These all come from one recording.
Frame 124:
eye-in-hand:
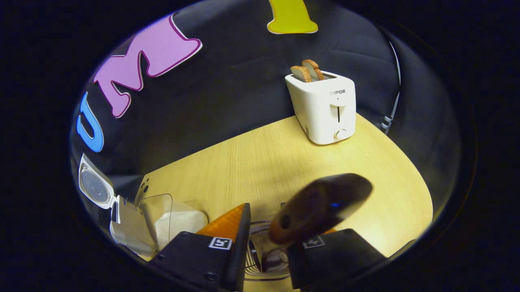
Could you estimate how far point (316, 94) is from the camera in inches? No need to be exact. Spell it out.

eight inches

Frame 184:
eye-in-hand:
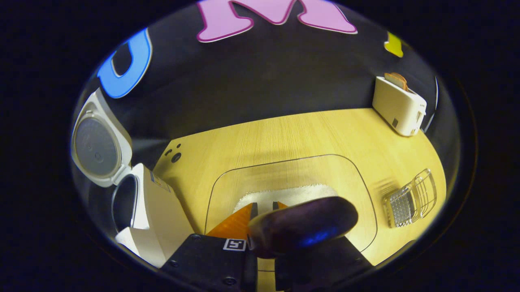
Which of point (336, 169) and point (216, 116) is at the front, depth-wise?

point (336, 169)

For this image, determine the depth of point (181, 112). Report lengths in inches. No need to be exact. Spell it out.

fourteen inches

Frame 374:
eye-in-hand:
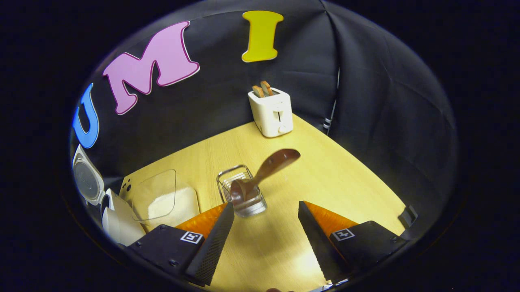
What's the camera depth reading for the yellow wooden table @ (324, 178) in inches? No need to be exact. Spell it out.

twelve inches

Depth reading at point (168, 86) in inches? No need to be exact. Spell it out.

twelve inches

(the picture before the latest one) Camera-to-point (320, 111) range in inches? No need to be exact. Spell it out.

seventeen inches

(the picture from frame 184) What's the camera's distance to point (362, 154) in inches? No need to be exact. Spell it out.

eleven inches

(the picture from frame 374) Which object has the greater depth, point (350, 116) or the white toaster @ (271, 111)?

point (350, 116)

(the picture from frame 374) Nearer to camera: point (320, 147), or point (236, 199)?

point (236, 199)

